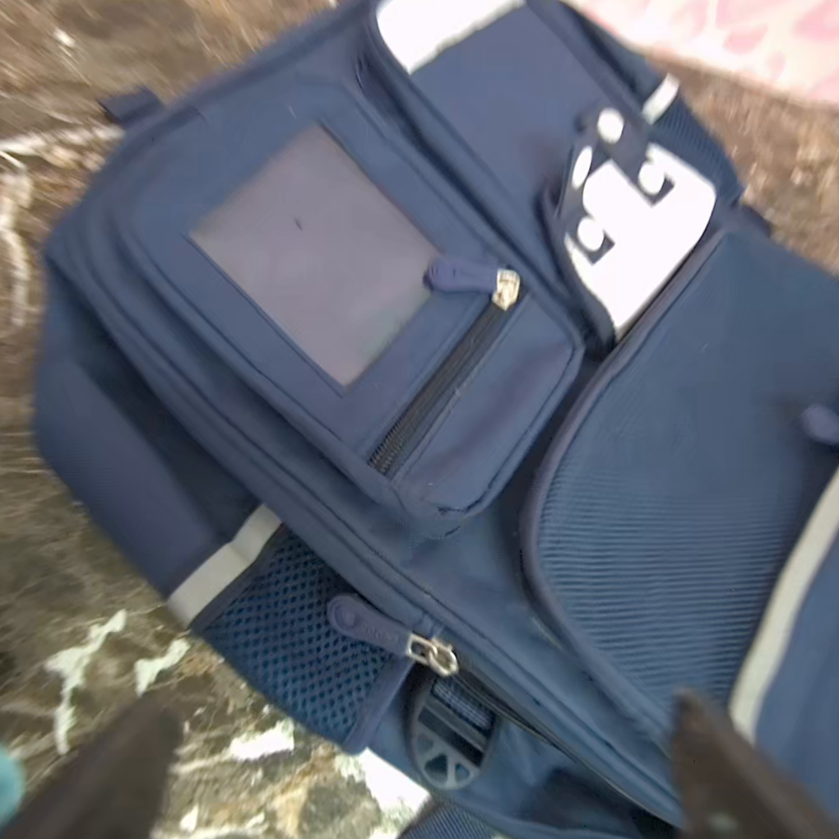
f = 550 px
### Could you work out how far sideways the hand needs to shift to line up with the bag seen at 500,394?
Relative to the jaws, the side-to-side position of the bag seen at 500,394 is 3.6 cm to the right.

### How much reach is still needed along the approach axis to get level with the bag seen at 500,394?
Along where the gripper points, the separation between its tips and the bag seen at 500,394 is 13.7 cm.

